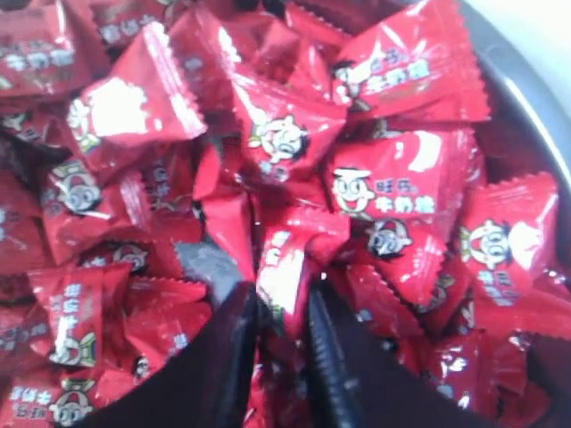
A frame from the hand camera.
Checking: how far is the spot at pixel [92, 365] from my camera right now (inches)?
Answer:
5.2 inches
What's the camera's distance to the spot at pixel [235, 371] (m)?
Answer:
0.079 meters
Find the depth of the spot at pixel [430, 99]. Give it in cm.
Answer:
10.3 centimeters
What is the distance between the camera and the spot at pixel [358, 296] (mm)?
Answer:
123 millimeters
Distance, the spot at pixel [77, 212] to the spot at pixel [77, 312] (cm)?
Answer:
3.2 centimeters
